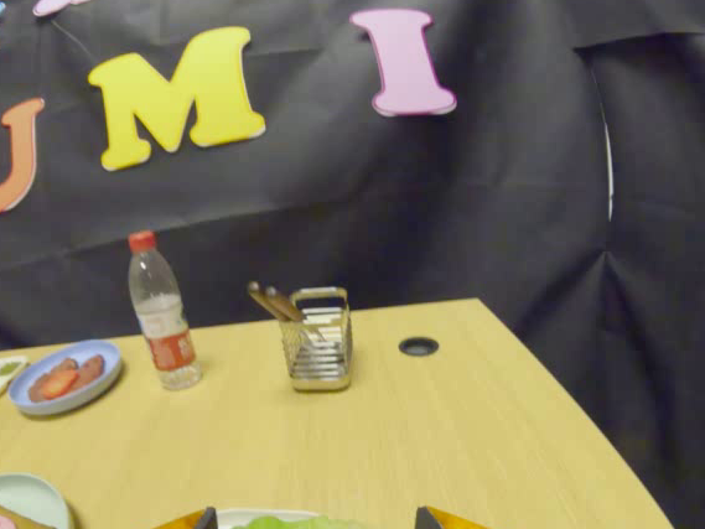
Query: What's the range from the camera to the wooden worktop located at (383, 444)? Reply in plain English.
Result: The camera sees the wooden worktop located at (383, 444) at a depth of 35cm.
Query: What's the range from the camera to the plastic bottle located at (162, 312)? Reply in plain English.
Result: The camera sees the plastic bottle located at (162, 312) at a depth of 45cm.
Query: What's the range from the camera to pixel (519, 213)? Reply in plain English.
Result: The camera sees pixel (519, 213) at a depth of 77cm.
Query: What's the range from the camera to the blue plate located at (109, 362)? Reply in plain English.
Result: The camera sees the blue plate located at (109, 362) at a depth of 54cm.
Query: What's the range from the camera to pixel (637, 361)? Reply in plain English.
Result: The camera sees pixel (637, 361) at a depth of 65cm.
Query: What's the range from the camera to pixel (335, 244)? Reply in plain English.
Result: The camera sees pixel (335, 244) at a depth of 79cm.
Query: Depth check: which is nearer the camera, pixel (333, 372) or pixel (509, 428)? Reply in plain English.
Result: Between pixel (333, 372) and pixel (509, 428), the one that comes first in depth is pixel (509, 428).
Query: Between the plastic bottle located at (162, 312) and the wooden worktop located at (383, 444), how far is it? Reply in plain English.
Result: Straight-line distance, the wooden worktop located at (383, 444) to the plastic bottle located at (162, 312): 31cm.
